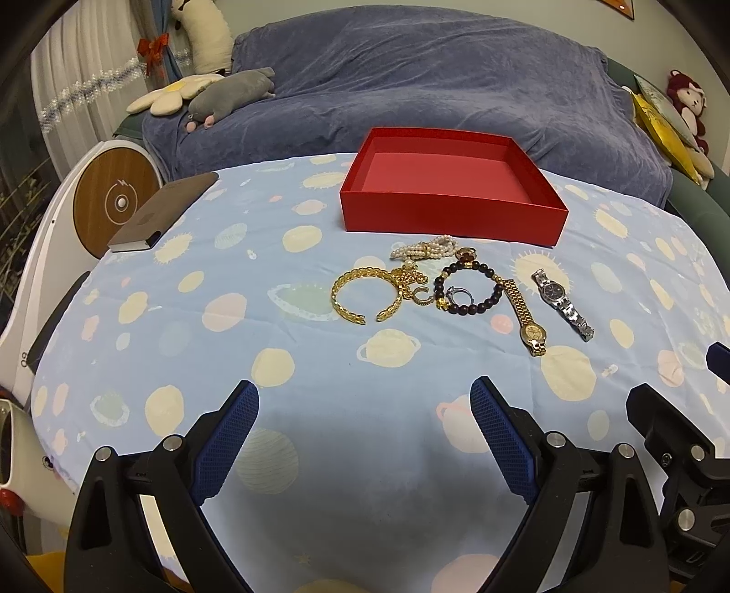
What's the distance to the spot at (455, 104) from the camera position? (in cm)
Around 70.2 cm

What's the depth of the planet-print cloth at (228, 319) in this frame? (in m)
Around 0.232 m

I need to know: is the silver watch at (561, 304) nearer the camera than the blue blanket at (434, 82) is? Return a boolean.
True

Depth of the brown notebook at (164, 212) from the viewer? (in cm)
Around 36.1 cm

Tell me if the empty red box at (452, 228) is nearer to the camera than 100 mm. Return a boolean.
False

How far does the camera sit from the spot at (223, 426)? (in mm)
Around 79 mm

